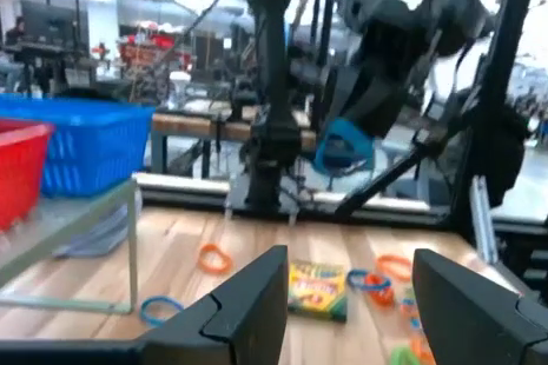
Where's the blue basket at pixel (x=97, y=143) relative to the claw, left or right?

left

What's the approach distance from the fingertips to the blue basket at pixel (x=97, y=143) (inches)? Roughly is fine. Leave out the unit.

7

